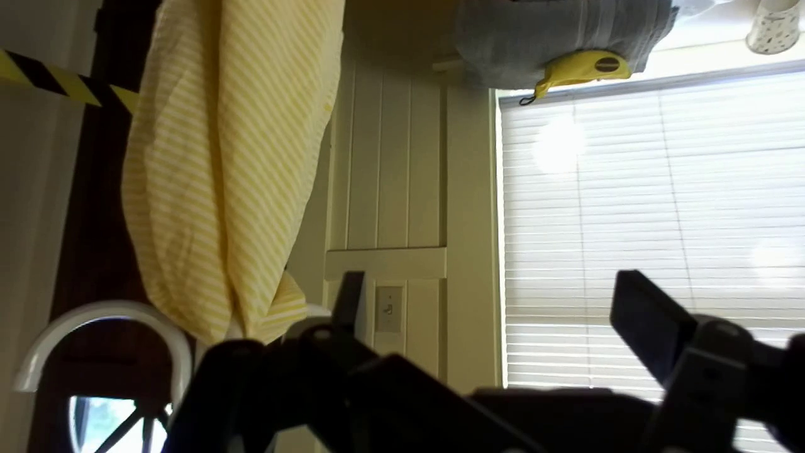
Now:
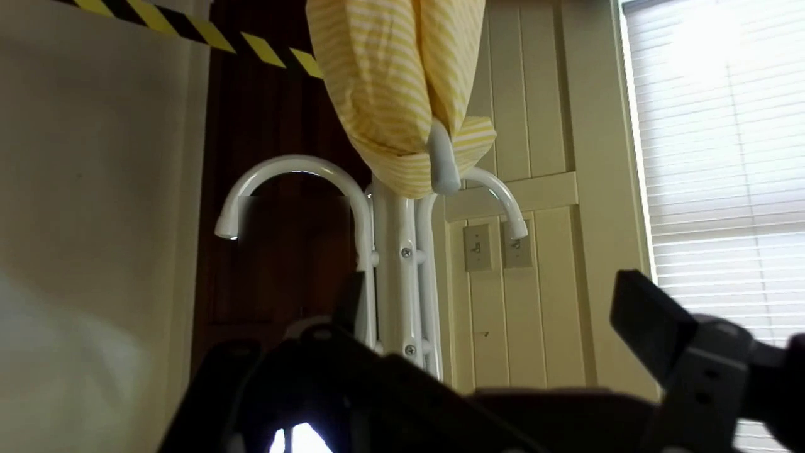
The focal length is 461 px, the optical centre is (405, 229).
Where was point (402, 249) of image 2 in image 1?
hidden
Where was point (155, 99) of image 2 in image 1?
[19, 109]
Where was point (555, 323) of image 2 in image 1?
hidden
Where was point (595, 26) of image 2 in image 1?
[474, 115]
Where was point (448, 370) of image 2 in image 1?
hidden
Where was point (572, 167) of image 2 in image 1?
[444, 243]
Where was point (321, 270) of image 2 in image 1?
hidden
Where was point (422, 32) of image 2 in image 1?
[225, 242]
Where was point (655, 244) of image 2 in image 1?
[508, 323]
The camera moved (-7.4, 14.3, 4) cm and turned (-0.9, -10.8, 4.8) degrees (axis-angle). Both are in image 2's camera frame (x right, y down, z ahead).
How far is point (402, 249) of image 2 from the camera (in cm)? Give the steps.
In image 1: hidden, so can't triangulate
Depth by eye ~ 39.5 cm
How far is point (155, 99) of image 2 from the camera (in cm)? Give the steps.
In image 1: (19, 109)
Lens distortion: small
Corrected for the turn = (19, 109) rotated by (0.9, 10.8, -4.8) degrees = (139, 142)
Shift in y = 142 - 99 = 43 px
Pixels from centre = 142 - 229 = -87 px
Depth = (focal length * move down - pixels from centre * move ahead) / shift = (461 * 14.3 - (-87) * 4) / 43 = (6592.3 - (-348)) / 43 = 6940.3 / 43 = 161.4 cm
